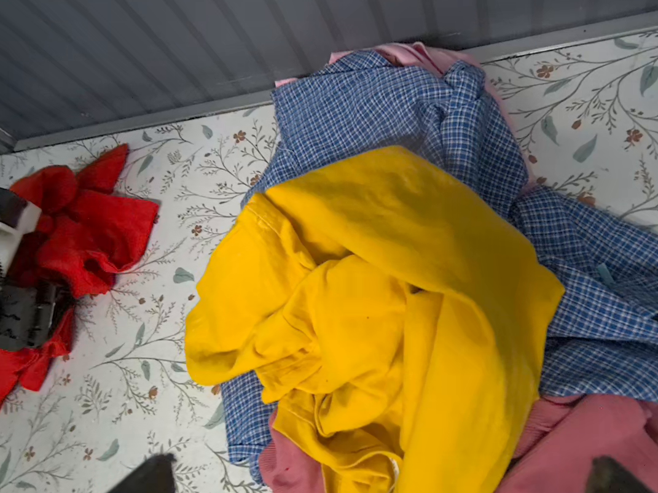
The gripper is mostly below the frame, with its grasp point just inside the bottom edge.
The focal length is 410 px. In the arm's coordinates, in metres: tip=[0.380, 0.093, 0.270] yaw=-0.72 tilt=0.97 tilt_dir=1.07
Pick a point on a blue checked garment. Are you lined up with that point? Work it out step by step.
Blue checked garment: at (650, 325)
Spot straight below the gripper: (457, 470)
Offset right in the picture ~ 0.120 m
Offset up in the picture ~ 0.075 m
Picture right, in the arm's axes = (cos(yaw), sin(yaw)) = (cos(-0.72), sin(-0.72)) = (0.752, -0.659)
Picture up, in the arm's axes = (-sin(yaw), cos(yaw)) = (0.659, 0.752)
Move = offset right * picture right + offset up * picture up = 0.120 * (0.752, -0.659) + 0.075 * (0.659, 0.752) = (0.140, -0.023) m
Goal = tip + move = (0.380, 0.093) + (0.140, -0.023) = (0.520, 0.070) m
Distance to move = sqrt(0.140**2 + (-0.023)**2) = 0.142 m
Lined up (within 0.02 m)? 0.142 >= 0.02, so no
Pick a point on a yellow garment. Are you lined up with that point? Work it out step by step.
Yellow garment: at (379, 296)
Spot straight below the gripper: (457, 470)
Offset right in the picture ~ -0.037 m
Offset up in the picture ~ 0.088 m
Picture right, in the arm's axes = (cos(yaw), sin(yaw)) = (cos(-0.72), sin(-0.72)) = (0.752, -0.659)
Picture up, in the arm's axes = (-sin(yaw), cos(yaw)) = (0.659, 0.752)
Move = offset right * picture right + offset up * picture up = -0.037 * (0.752, -0.659) + 0.088 * (0.659, 0.752) = (0.030, 0.091) m
Goal = tip + move = (0.380, 0.093) + (0.030, 0.091) = (0.410, 0.184) m
Distance to move = sqrt(0.030**2 + 0.091**2) = 0.096 m
Lined up (within 0.02 m)? 0.096 >= 0.02, so no
